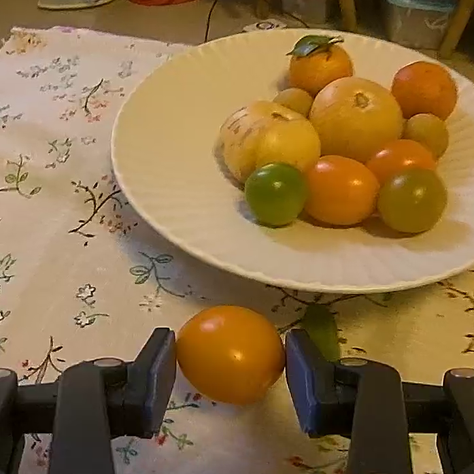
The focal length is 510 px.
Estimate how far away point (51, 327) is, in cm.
21.5
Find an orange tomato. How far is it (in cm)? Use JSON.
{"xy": [231, 354], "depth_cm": 14.4}
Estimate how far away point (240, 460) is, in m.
0.172
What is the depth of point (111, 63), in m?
0.373
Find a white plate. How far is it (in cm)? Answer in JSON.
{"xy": [166, 198], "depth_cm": 21.9}
